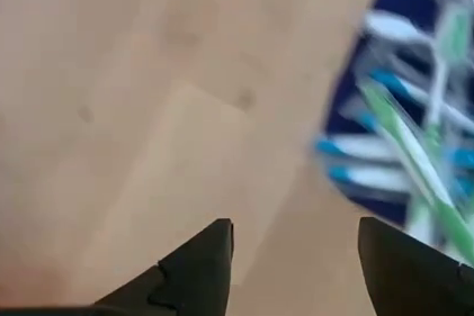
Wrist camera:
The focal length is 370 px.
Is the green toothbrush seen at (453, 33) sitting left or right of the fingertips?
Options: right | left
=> right
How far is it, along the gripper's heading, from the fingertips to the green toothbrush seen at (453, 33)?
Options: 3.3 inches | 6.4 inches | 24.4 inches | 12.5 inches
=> 6.4 inches
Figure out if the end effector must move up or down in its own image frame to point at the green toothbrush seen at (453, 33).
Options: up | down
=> up
